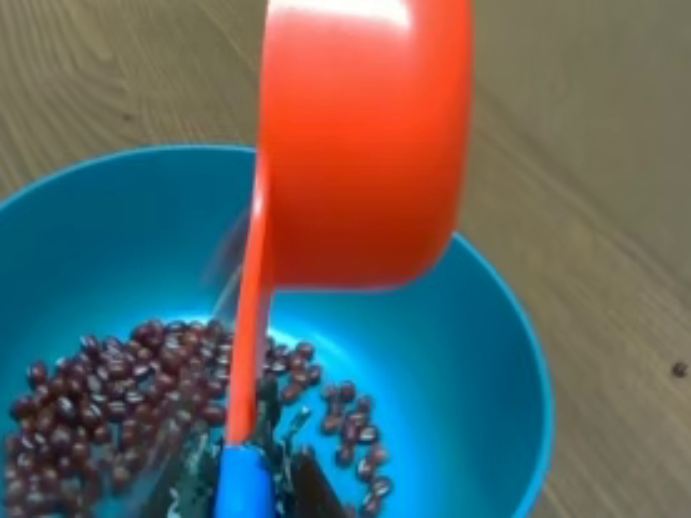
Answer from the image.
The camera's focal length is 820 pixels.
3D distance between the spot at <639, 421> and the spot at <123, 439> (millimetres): 234
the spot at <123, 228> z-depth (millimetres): 277
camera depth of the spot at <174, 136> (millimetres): 463
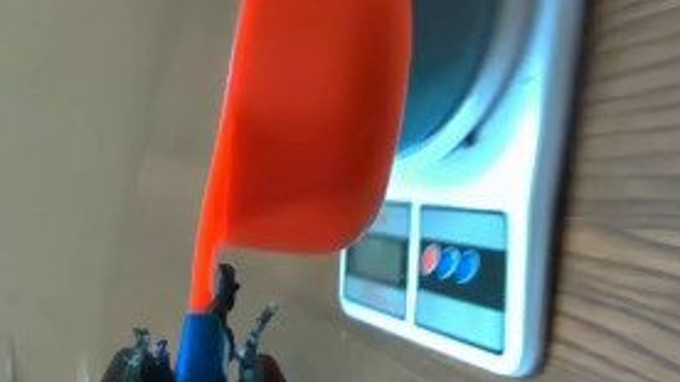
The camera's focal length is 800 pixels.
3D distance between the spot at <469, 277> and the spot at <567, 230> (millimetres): 45
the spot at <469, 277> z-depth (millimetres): 350
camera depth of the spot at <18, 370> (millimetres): 1105
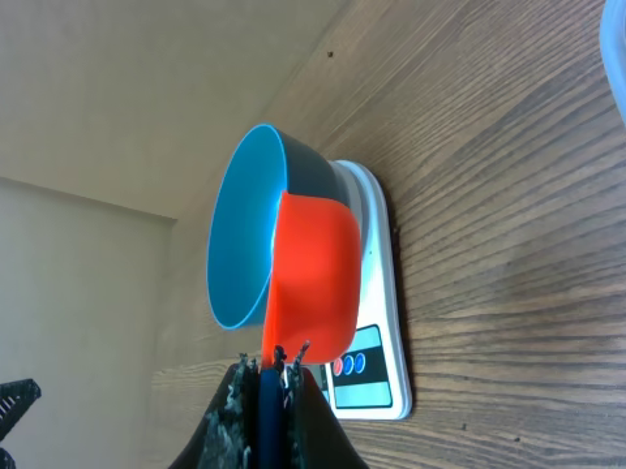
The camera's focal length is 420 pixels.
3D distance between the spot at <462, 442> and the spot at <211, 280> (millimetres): 242
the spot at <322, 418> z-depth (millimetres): 69
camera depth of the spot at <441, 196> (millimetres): 304
